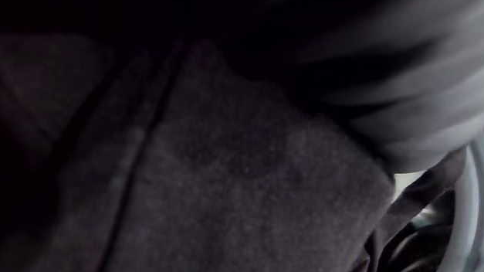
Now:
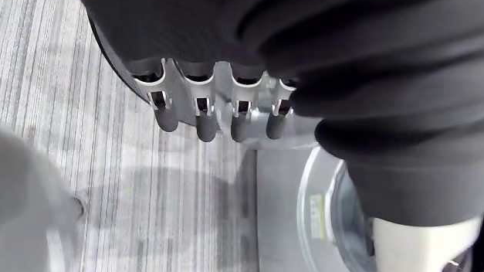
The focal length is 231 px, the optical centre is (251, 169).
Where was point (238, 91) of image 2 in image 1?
moved
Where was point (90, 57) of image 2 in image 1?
out of view
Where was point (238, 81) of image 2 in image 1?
moved
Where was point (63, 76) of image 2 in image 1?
out of view
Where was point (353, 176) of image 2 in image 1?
on the gripper
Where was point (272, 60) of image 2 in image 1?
on the gripper
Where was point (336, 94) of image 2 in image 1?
on the gripper
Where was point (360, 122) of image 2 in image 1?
on the gripper
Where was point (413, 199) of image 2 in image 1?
on the gripper
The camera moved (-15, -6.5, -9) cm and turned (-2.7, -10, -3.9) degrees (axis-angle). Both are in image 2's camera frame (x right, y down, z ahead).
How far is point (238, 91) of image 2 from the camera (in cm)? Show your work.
Match in image 1: it moved, so can't triangulate
Depth by eye ≈ 12.9 cm
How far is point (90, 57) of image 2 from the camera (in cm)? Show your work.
Match in image 1: out of view, so can't triangulate
Depth by eye ≈ 55.7 cm
